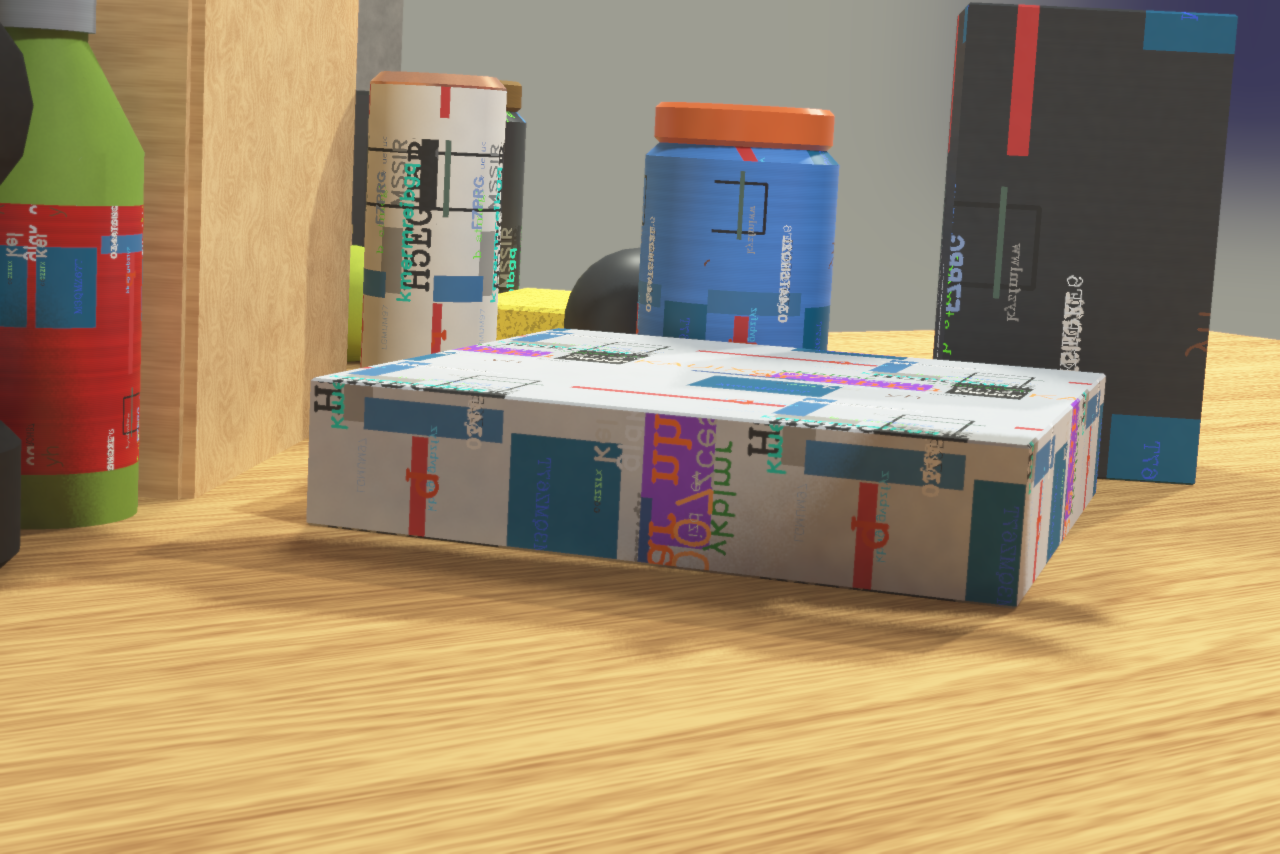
the depth at the box @ column 1090, row 211? Answer in cm. Answer: 73.1
Which sits further from the lens, the can @ column 432, row 214 or the surface at column 865, row 416? Answer: can @ column 432, row 214
Which is nearer to the camera, would you say: the jar @ column 738, row 225 or the surface at column 973, row 831? Answer: surface at column 973, row 831
camera to the surface at column 284, row 439 distance pls
Answer in cm. Answer: 71.2
Compare the depth of the surface at column 1156, row 278 and the surface at column 192, row 250; which is closer to the camera? Answer: surface at column 192, row 250
Could you estimate how far the surface at column 295, row 473 is from the camera? Answer in cm. Answer: 66.7
How far into the scene is the surface at column 1059, row 257, counting from the camera? Answer in cm. Answer: 73.4
